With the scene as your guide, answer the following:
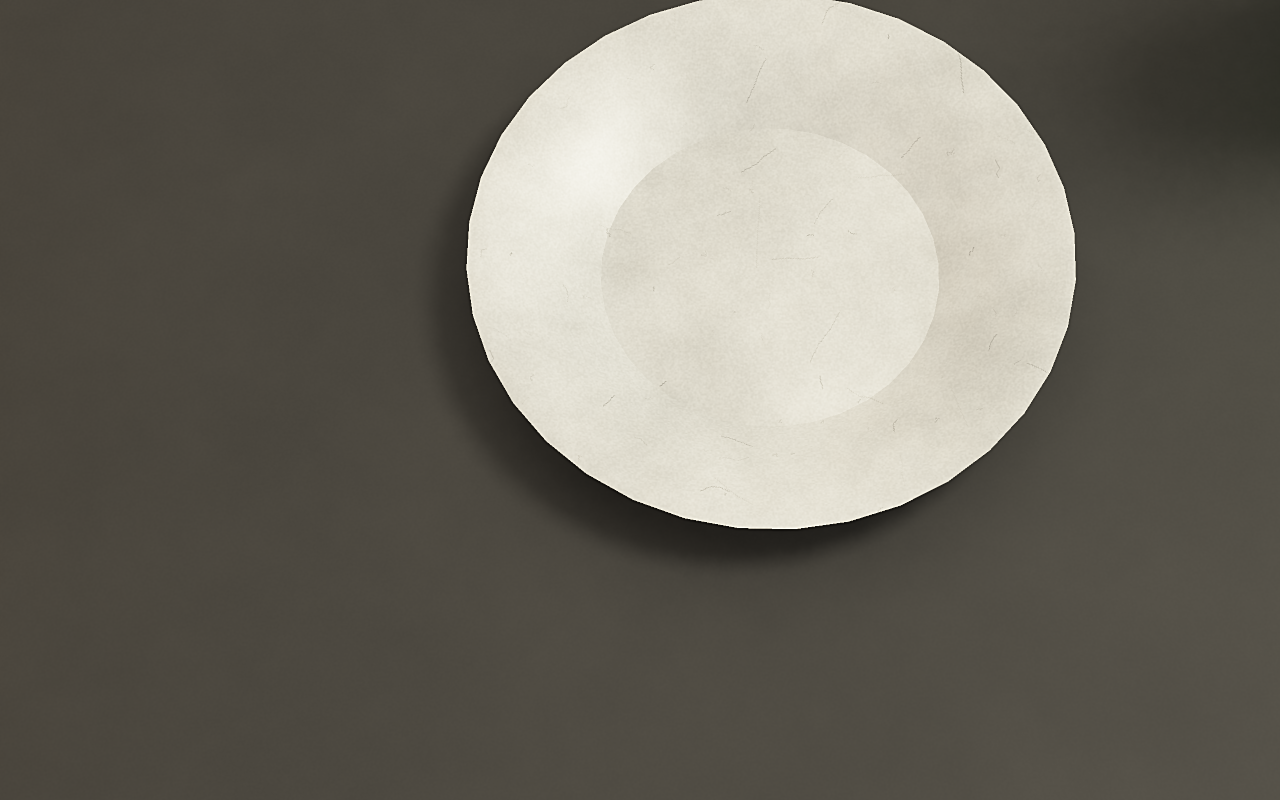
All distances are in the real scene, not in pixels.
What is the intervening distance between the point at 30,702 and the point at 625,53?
0.236m

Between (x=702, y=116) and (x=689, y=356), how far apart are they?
0.072 m

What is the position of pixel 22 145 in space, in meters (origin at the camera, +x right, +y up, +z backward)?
(-0.170, 0.070, -0.920)

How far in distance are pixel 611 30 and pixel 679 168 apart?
51 mm

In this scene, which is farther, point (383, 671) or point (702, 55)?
point (702, 55)

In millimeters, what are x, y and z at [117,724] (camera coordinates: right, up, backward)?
(-132, -82, -845)

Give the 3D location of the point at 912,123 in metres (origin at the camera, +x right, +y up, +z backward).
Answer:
(0.074, 0.075, -0.906)

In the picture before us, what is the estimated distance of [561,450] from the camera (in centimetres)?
85.7

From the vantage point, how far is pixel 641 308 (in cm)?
89.0

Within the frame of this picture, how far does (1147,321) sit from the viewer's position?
890 millimetres

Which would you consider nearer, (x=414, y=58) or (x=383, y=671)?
(x=383, y=671)

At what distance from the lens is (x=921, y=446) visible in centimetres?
86.0

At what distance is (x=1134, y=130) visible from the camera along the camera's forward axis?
91.6 cm

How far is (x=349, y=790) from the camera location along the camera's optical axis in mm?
836

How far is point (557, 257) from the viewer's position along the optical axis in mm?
890

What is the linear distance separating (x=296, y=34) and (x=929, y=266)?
19.0cm

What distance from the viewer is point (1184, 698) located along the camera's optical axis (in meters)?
0.843

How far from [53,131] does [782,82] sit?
0.660 feet

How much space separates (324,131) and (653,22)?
0.313 feet

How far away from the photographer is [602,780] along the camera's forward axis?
32.91 inches
